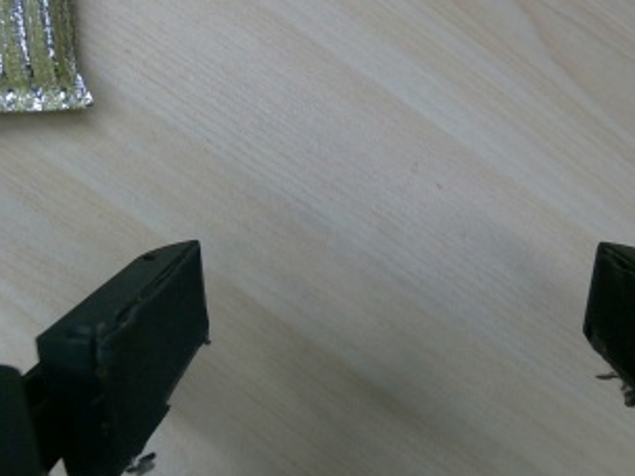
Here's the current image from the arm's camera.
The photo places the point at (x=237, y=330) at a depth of 13 cm.
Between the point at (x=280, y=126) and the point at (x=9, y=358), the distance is 9 cm.
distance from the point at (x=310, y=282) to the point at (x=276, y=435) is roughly 4 cm
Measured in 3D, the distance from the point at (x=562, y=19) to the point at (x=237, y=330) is 16 cm.
